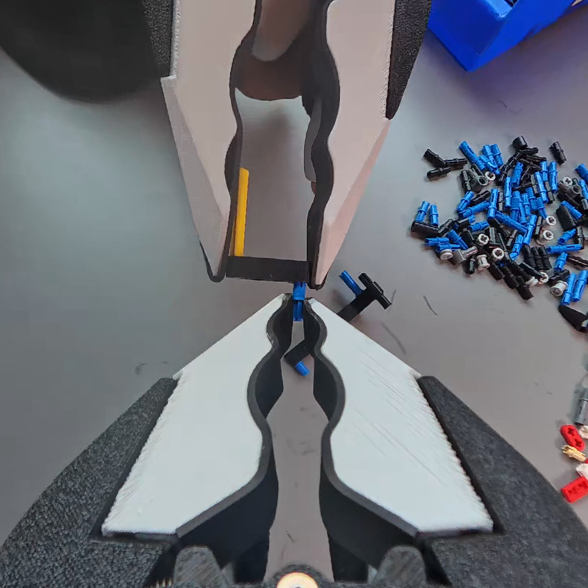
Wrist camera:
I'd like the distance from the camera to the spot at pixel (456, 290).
25.3 cm.
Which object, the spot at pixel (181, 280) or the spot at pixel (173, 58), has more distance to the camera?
The spot at pixel (181, 280).
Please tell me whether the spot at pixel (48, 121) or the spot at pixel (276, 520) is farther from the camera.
The spot at pixel (48, 121).
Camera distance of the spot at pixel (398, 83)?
15.0 cm.
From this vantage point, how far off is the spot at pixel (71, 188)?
23.7 cm.
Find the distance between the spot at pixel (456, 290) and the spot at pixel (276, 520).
17.3 cm.
